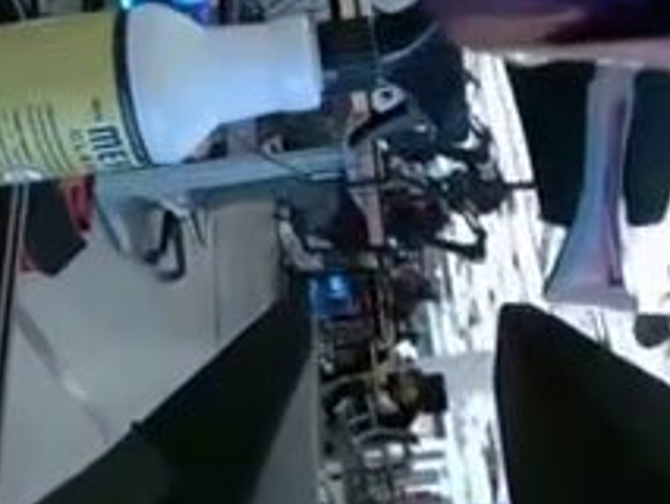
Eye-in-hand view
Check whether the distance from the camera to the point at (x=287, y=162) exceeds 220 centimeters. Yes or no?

yes

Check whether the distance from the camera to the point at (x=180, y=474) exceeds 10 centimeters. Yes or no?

no

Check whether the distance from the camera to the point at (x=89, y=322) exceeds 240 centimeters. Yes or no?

yes

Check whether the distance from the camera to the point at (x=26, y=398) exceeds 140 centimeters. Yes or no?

yes

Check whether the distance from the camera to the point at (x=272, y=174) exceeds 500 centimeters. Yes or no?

no

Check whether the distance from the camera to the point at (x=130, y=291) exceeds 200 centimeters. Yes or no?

yes

